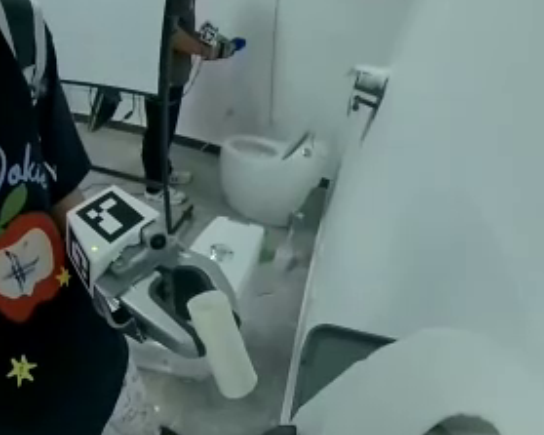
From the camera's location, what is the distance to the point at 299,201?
1.898m

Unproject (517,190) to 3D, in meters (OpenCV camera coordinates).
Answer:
(0.153, -0.025, 0.147)

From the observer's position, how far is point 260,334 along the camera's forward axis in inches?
53.71

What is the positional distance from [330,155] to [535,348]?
1891 mm

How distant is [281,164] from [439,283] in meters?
1.626

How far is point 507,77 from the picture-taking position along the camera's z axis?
7.73 inches

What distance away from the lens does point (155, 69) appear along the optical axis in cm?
103.4

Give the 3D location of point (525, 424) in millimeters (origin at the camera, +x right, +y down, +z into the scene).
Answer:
(86, 71, 61)

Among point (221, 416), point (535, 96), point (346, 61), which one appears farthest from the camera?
point (346, 61)

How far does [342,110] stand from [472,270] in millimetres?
1845

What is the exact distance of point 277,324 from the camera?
4.567ft

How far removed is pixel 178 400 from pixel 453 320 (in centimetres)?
130.8

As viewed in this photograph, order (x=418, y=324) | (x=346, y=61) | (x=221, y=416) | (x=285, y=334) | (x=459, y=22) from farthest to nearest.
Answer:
1. (x=346, y=61)
2. (x=285, y=334)
3. (x=221, y=416)
4. (x=459, y=22)
5. (x=418, y=324)

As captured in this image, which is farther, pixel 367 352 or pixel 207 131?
pixel 207 131

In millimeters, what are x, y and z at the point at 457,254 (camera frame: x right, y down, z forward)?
(144, 25, 200)

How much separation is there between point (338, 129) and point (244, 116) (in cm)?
69.8

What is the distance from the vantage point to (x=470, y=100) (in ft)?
0.858

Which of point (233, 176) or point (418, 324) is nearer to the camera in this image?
point (418, 324)

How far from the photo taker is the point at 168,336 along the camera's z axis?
25.2cm

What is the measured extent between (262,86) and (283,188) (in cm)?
74.1

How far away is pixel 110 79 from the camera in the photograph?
1.161 m

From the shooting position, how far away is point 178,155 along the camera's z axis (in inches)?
99.12
